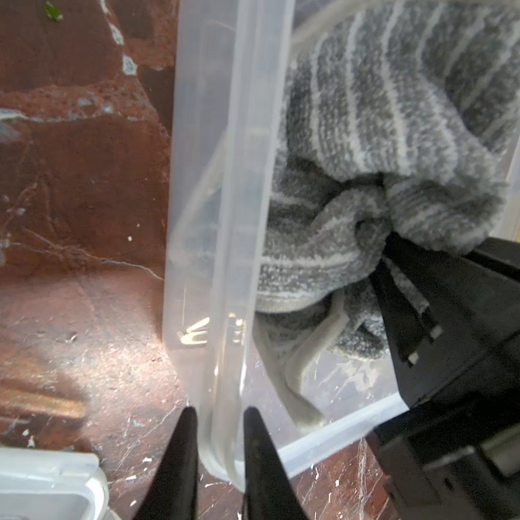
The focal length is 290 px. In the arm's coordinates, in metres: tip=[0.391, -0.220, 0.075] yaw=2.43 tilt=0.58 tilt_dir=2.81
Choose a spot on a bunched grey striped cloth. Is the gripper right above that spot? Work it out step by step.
Bunched grey striped cloth: pixel (397, 113)
Spot straight below the gripper: (225, 423)
Offset right in the image ≈ 0.052 m
Offset up in the image ≈ 0.090 m
Image right, in the arm's axes = (cos(yaw), sin(yaw)) = (cos(2.43), sin(2.43)) = (-0.757, 0.653)
Image up, in the arm's axes = (-sin(yaw), cos(yaw)) = (-0.653, -0.757)
Move = offset right × image right + offset up × image up = 0.052 × (-0.757, 0.653) + 0.090 × (-0.653, -0.757) = (-0.098, -0.034) m
New position = tip + move = (0.391, -0.220) + (-0.098, -0.034) = (0.293, -0.254) m
Distance to move = √((-0.098)² + (-0.034)²) = 0.104 m
Lined up (within 0.02 m)? 0.104 ≥ 0.02, so no
